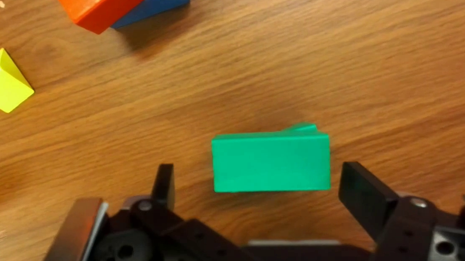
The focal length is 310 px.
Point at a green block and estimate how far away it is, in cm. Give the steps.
Location: (277, 161)
Endpoints: (213, 159), (329, 156)
Size in pixels = √((329 − 213)² + (159 − 156)²) = 116 px
True size ≈ 6.0 cm
Depth = focal length × true size / size in pixels = 310 × 6.0 / 116 = 16.0 cm
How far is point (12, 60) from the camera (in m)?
0.24
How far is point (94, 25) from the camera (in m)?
0.18
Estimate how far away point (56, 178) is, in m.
0.25
